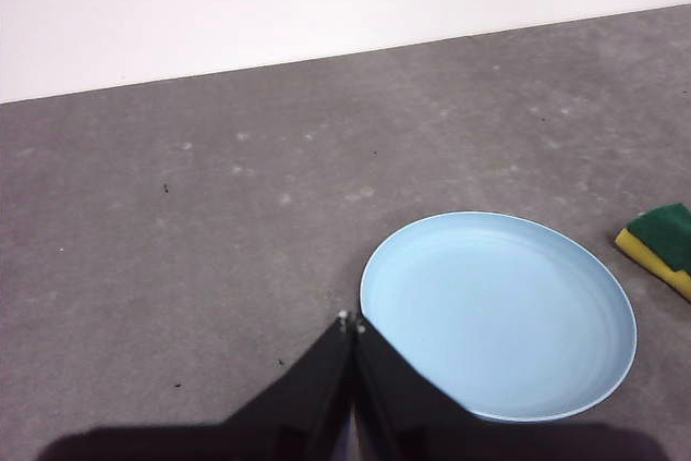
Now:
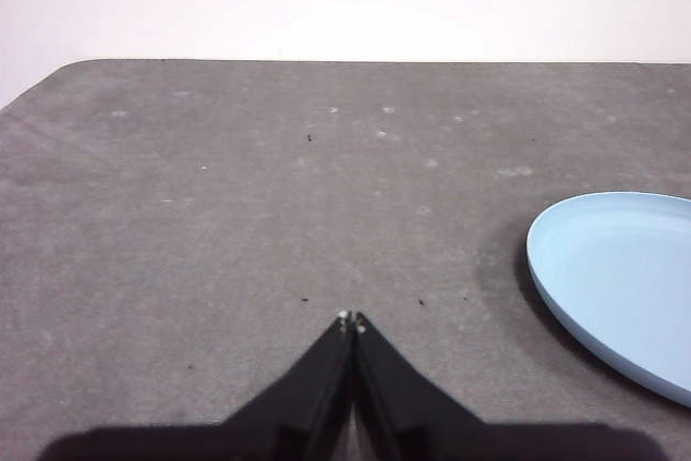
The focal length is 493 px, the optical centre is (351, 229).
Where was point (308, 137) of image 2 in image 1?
[165, 188]
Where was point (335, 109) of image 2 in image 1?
[189, 145]
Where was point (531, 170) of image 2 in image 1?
[373, 190]
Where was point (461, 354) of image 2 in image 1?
hidden
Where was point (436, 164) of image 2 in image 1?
[289, 198]
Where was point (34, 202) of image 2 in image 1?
out of view
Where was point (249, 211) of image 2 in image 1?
[115, 295]
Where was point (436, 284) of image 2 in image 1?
[293, 340]
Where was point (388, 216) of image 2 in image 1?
[248, 271]
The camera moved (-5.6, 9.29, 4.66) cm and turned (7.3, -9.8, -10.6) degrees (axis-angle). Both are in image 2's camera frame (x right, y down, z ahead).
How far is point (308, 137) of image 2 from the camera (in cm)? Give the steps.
Same point in image 1: (165, 188)
Lens distortion: small
Corrected for the turn = (165, 188) rotated by (-7.3, 9.8, 10.6) degrees = (261, 227)
Shift in y = 227 - 137 = 90 px
Pixels from centre = 227 - 229 = -2 px
Depth = (focal length * move down - pixels from centre * move ahead) / shift = (493 * 9.29 - (-2) * 4.66) / 90 = (4579.97 - (-9.32)) / 90 = 4589.29 / 90 = 51.0 cm
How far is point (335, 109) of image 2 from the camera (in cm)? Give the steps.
Same point in image 1: (189, 145)
Lens distortion: small
Corrected for the turn = (189, 145) rotated by (-7.3, 9.8, 10.6) degrees = (291, 191)
Shift in y = 191 - 109 = 82 px
Pixels from centre = 191 - 229 = -38 px
Depth = (focal length * move down - pixels from centre * move ahead) / shift = (493 * 9.29 - (-38) * 4.66) / 82 = (4579.97 - (-177.08)) / 82 = 4757.05 / 82 = 58.0 cm
